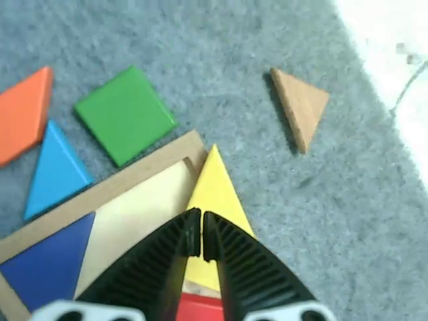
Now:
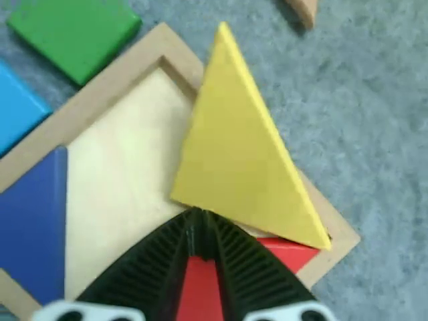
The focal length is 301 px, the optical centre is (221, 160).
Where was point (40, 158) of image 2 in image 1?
[76, 217]
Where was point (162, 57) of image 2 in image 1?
[186, 155]
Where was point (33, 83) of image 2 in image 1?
[81, 153]
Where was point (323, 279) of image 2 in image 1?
out of view
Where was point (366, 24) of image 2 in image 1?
[343, 155]
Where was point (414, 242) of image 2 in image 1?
out of view
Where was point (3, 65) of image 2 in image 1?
[62, 139]
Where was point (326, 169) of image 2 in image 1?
[290, 258]
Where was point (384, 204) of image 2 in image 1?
[327, 292]
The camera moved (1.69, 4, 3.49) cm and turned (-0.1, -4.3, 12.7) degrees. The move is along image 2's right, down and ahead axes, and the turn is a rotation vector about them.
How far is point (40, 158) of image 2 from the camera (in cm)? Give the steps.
Match in image 1: (76, 217)
Lens distortion: small
With the camera's turn undone = (76, 217) rotated by (0.1, 4.3, -12.7) degrees = (118, 242)
Parallax in y = 242 - 158 = 84 px
Pixels from centre = 242 - 160 = 82 px
Depth = (focal length * move down - pixels from centre * move ahead) / parallax = (301 * 4 - 82 * 3.49) / 84 = (1204 - 286.18) / 84 = 917.82 / 84 = 10.9 cm
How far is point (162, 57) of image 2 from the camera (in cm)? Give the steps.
Match in image 1: (186, 155)
Lens distortion: small
With the camera's turn undone = (186, 155) rotated by (0.1, 4.3, -12.7) degrees = (208, 160)
Parallax in y = 160 - 57 = 103 px
Pixels from centre = 160 - 160 = 0 px
Depth = (focal length * move down - pixels from centre * move ahead) / parallax = (301 * 4 - 0 * 3.49) / 103 = (1204 - 0) / 103 = 1204 / 103 = 11.7 cm
